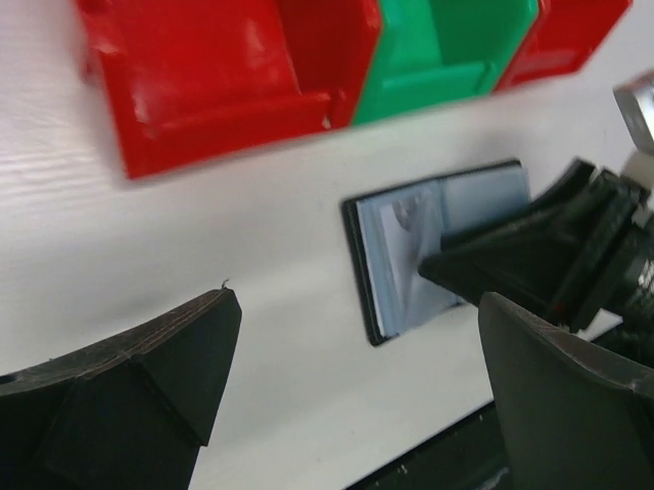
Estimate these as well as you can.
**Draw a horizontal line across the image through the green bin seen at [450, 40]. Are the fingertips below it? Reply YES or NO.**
YES

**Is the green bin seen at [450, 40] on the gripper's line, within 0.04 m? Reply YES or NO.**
NO

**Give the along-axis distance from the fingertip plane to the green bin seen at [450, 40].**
23.3 cm

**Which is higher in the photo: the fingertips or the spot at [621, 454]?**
the fingertips

